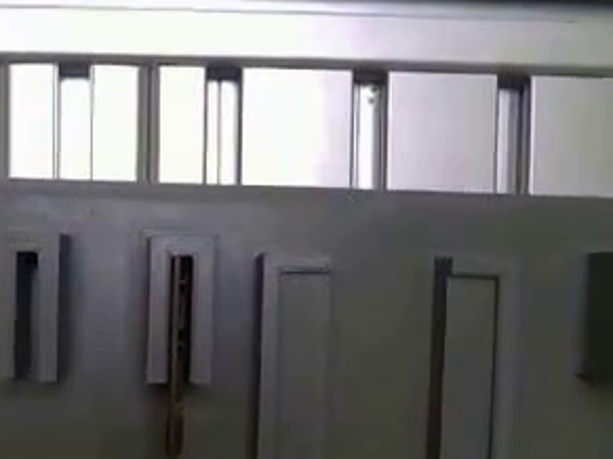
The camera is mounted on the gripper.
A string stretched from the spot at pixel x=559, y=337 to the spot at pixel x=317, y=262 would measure 0.070 metres.
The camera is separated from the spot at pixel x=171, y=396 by 0.201 metres.
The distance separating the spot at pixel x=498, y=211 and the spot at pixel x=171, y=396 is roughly 0.097 metres.
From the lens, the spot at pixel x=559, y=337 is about 0.231 metres away.
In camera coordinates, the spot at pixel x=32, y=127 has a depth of 0.215 metres.
